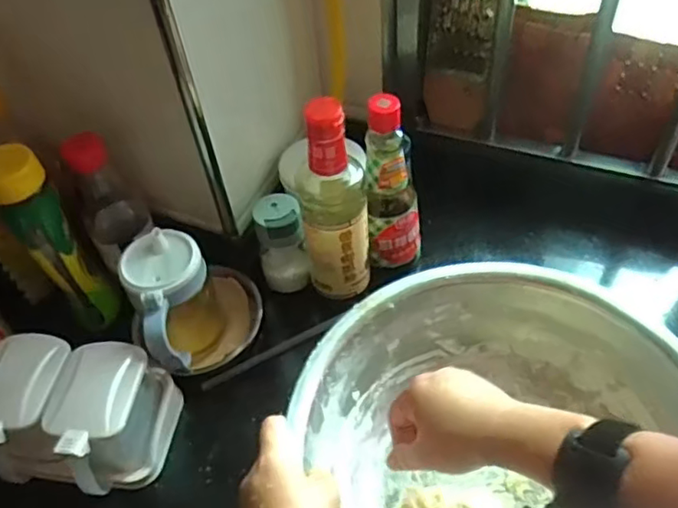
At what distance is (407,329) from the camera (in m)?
0.591

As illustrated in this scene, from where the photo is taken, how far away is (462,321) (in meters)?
0.603

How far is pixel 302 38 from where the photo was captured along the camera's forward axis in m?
0.696

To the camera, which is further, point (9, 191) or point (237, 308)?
point (237, 308)

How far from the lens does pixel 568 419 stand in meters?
0.369

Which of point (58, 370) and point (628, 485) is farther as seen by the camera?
point (58, 370)

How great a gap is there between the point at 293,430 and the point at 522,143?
1.539ft

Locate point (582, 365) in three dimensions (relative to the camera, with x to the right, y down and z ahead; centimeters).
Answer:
(23.1, 10.6, 58.0)

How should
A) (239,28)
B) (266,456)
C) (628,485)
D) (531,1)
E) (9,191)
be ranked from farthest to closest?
1. (531,1)
2. (239,28)
3. (9,191)
4. (266,456)
5. (628,485)

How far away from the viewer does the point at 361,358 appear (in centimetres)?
56.5

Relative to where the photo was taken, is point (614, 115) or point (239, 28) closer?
point (239, 28)

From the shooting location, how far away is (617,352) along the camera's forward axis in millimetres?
551

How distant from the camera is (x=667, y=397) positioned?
0.514 m

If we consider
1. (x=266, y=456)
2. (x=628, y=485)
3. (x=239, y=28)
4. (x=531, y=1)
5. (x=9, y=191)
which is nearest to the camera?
(x=628, y=485)

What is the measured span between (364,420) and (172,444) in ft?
0.616

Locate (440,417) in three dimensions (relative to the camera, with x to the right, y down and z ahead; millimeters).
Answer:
(69, 112, 419)

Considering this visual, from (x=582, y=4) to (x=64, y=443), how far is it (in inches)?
25.89

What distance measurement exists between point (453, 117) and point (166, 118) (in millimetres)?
351

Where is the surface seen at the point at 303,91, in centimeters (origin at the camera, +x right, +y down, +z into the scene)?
(-4.2, -19.2, 71.9)

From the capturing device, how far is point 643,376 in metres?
0.533

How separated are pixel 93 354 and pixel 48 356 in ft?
0.127

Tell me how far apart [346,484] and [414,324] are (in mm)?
160

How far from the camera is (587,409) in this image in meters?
0.573
